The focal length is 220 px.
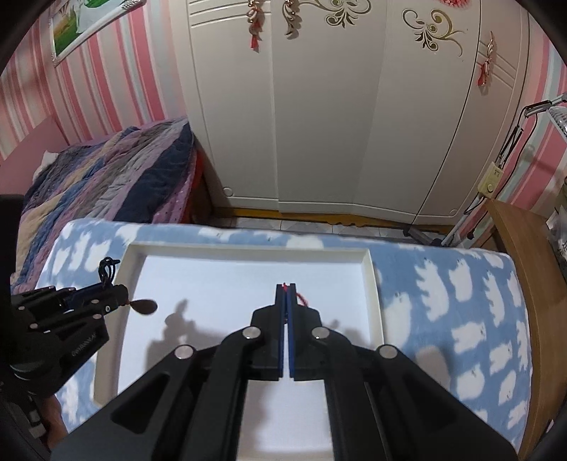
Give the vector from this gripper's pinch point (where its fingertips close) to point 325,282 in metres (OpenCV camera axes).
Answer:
(0.051, 0.025, 0.134)

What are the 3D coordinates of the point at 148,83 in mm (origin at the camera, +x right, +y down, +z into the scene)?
(-1031, -1135, 1121)

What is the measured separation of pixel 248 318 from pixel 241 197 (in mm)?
1015

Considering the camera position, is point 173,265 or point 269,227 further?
point 269,227

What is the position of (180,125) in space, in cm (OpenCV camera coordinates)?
(-60.9, -63.3, 106.7)

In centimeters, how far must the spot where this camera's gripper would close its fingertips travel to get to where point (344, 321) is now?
14.2

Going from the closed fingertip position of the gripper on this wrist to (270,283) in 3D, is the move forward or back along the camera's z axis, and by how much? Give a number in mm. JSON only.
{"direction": "forward", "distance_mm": 134}

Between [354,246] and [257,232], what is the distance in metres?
0.142

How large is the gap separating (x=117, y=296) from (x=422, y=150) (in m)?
1.105

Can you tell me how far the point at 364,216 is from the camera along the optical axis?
1.212 m

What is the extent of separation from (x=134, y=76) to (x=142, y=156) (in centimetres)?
96.9

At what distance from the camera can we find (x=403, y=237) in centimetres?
123.4

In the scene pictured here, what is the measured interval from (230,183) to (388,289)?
3.320ft

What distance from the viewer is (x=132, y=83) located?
42.98 inches

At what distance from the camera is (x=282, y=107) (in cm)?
76.8

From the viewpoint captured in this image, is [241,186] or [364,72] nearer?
[364,72]

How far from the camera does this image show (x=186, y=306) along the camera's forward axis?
0.242m

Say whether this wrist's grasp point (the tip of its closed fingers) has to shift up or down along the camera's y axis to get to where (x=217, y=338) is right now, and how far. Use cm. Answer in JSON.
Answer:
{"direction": "down", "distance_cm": 8.5}

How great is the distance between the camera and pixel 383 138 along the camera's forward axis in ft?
2.651

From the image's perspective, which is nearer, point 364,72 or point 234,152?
point 364,72

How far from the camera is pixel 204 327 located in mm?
229

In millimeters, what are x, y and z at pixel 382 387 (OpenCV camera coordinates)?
(33, 52, 55)

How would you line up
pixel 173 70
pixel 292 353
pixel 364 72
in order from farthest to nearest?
pixel 173 70 > pixel 364 72 > pixel 292 353

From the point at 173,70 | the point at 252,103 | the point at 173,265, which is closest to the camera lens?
the point at 173,265

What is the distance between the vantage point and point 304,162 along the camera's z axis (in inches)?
38.31

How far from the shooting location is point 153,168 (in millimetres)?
766

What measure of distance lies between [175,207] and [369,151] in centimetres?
85.4
